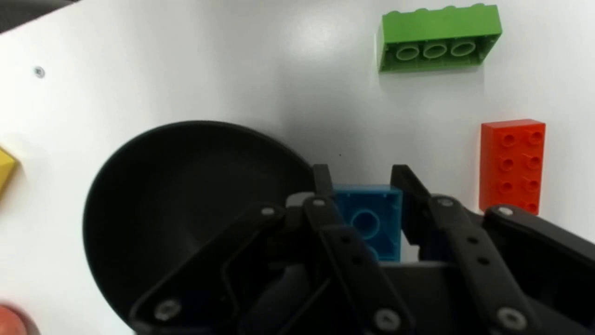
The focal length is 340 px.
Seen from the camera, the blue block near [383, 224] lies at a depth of 155 mm.
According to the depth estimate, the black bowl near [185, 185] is 250 mm from the camera.
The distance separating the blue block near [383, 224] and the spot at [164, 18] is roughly 204 mm.
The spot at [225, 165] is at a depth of 244 mm.
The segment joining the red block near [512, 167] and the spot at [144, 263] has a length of 252 mm.
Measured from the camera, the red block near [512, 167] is 213 mm away.
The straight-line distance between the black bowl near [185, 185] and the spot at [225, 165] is 34 mm.
